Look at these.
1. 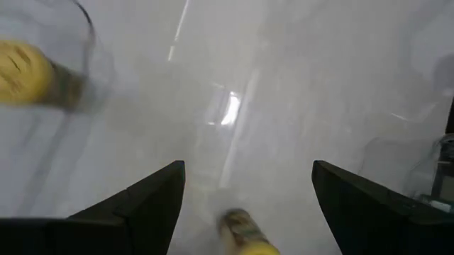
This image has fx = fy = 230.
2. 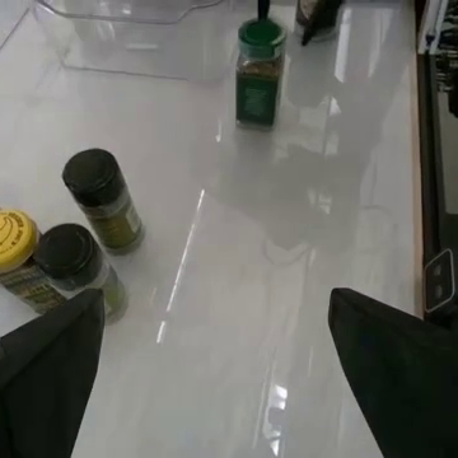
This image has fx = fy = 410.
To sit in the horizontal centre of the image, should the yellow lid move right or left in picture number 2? right
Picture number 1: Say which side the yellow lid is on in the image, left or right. left
